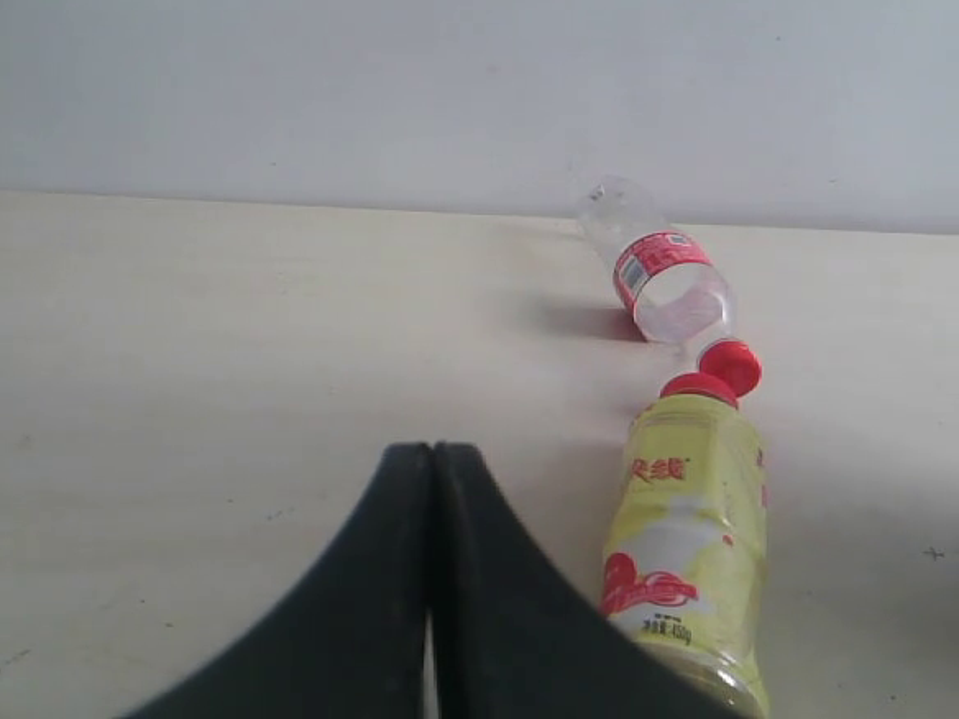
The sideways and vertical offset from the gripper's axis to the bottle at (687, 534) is 9.6 centimeters to the right and 12.5 centimeters down.
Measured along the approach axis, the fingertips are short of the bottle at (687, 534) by 15.8 centimeters.
